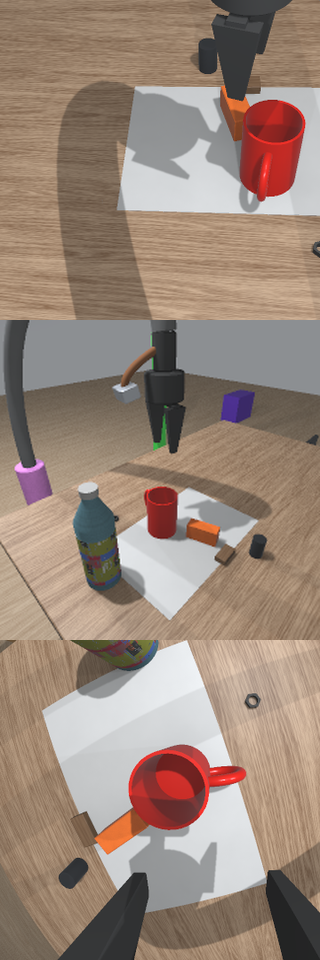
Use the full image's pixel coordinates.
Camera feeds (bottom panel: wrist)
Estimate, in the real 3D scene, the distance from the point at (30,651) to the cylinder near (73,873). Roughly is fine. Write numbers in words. thirteen inches
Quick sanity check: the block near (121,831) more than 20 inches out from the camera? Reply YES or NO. NO
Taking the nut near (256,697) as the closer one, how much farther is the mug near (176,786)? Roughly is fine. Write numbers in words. two inches
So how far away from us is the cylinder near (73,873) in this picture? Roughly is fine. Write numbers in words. thirteen inches
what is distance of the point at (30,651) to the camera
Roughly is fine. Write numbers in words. twelve inches
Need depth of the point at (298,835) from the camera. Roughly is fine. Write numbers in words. twelve inches
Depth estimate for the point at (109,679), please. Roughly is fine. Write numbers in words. twelve inches
